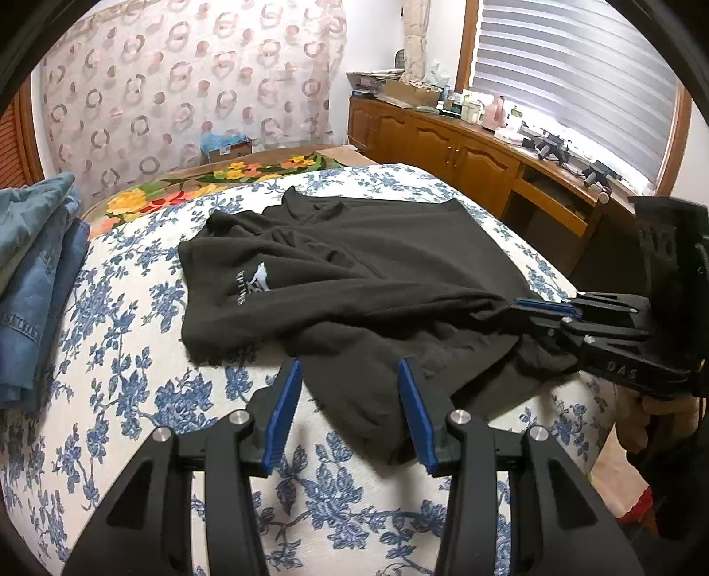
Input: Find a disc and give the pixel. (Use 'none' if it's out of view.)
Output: none
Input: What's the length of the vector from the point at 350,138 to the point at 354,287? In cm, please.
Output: About 229.1 cm apart.
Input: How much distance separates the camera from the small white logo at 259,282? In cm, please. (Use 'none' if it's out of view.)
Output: Approximately 18.5 cm.
